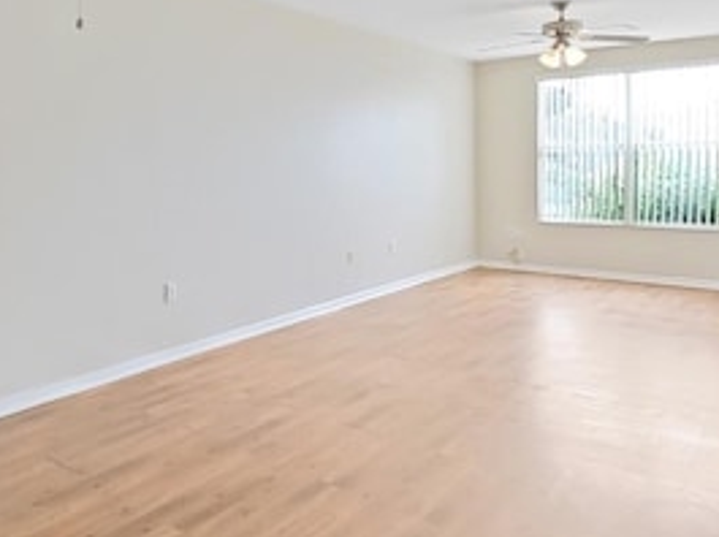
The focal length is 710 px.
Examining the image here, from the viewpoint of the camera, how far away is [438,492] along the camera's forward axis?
300 cm

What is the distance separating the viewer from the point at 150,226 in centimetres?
422

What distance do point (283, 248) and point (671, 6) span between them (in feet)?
11.4

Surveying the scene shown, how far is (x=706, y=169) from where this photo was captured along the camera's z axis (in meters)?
7.68

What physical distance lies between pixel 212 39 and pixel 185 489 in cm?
297

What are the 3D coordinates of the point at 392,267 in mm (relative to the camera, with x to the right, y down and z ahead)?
(223, -58, 7103)

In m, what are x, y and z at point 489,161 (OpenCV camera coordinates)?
(1.40, -1.30, 8.70)

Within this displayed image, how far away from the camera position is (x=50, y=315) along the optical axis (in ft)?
12.0

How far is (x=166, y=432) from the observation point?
11.0 ft

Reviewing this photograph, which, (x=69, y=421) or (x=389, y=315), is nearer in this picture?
(x=69, y=421)

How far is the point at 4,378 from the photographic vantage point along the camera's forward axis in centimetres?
344

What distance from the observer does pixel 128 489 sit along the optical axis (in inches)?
110

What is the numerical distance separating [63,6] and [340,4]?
7.83 feet

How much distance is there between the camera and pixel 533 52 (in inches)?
312

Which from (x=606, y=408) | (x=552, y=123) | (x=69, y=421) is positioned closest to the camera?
(x=69, y=421)

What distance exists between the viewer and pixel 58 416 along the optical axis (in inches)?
136

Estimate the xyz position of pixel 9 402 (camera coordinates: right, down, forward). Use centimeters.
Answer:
(-179, 68, 346)

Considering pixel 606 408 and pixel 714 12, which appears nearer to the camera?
pixel 606 408

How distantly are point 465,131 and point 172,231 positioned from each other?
4.88 m

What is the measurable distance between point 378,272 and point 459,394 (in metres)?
2.80

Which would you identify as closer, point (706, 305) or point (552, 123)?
point (706, 305)

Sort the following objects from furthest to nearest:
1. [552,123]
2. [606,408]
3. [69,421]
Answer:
[552,123]
[606,408]
[69,421]

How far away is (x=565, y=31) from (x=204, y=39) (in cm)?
289
